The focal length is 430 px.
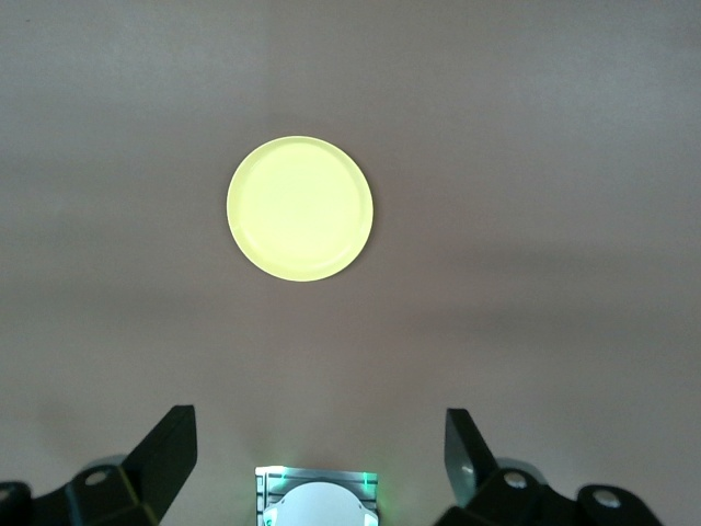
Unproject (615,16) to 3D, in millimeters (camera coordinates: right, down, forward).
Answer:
(301, -285, 482)

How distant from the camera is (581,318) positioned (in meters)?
0.59

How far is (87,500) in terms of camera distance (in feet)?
0.32

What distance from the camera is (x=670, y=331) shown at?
1.951 feet

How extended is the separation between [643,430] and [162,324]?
737mm

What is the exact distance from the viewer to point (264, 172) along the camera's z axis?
536 mm

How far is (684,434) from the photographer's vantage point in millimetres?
643

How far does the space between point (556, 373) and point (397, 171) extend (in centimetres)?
37.6

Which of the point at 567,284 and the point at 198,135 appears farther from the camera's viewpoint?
the point at 567,284

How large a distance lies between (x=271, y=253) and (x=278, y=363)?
0.17 metres

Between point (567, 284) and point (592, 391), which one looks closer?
point (567, 284)

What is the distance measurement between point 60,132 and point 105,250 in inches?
6.20

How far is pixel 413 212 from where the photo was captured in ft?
1.81

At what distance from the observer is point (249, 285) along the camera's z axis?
585 mm

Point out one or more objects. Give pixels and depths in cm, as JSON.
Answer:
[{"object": "yellow plate", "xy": [300, 208], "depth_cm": 55.0}]

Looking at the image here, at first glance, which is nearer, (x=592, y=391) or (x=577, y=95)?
(x=577, y=95)

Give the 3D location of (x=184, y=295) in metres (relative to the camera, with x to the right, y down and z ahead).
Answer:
(-0.236, 0.043, 0.591)

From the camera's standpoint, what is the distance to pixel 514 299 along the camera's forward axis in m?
0.58
